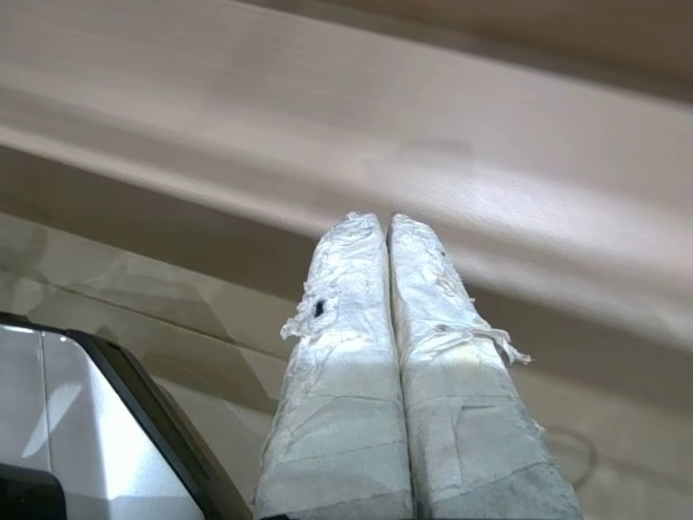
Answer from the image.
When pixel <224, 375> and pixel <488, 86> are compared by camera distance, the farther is pixel <224, 375>.
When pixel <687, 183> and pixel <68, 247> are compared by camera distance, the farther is pixel <68, 247>.
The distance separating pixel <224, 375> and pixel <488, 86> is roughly 377 millimeters.
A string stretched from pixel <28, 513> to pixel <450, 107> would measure 374 millimeters.
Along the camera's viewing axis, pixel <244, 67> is 392 millimeters out.
